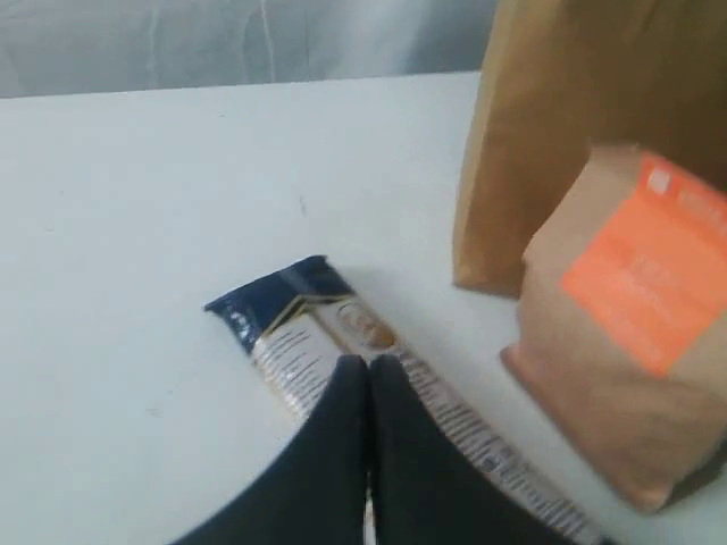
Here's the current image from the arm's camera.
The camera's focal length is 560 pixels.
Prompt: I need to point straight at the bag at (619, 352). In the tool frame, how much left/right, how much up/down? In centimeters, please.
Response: 12.1 to the right, 7.0 down

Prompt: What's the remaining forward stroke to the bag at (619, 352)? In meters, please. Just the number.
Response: 0.134

